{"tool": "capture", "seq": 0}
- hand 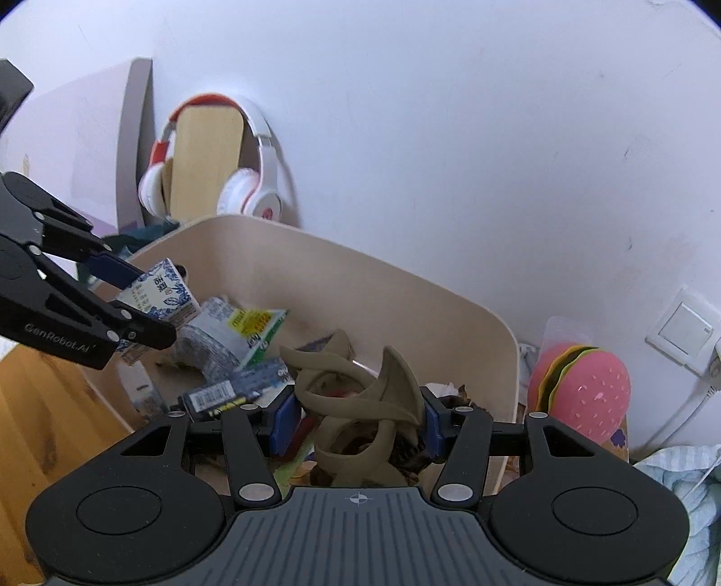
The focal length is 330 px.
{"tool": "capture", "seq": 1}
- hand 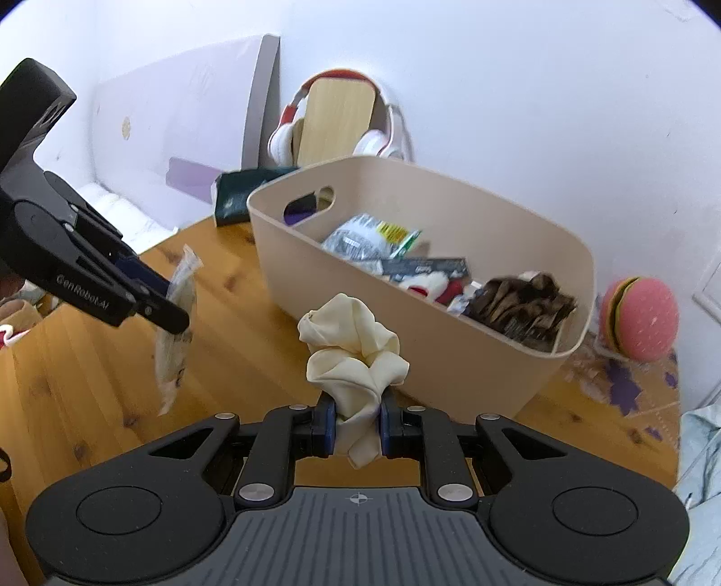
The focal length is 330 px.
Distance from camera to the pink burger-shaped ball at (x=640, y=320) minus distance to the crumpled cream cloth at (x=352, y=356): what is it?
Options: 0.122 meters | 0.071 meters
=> 0.122 meters
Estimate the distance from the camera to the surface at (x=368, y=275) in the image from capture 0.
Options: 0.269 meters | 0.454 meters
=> 0.269 meters
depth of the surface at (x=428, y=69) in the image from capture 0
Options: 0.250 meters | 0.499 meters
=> 0.250 meters
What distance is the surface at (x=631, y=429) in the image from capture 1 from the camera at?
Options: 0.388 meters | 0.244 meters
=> 0.244 meters
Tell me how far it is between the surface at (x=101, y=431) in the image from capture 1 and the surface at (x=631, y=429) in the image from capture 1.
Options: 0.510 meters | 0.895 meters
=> 0.510 meters
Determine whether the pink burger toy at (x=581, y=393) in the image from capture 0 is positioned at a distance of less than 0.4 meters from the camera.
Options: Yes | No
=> Yes
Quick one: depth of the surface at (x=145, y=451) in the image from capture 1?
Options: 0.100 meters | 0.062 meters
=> 0.062 meters
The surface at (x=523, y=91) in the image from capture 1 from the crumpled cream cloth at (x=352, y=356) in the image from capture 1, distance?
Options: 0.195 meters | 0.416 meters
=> 0.416 meters
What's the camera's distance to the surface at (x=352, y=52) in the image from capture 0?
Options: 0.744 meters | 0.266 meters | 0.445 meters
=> 0.266 meters
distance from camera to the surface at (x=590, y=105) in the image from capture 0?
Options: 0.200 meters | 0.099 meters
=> 0.200 meters
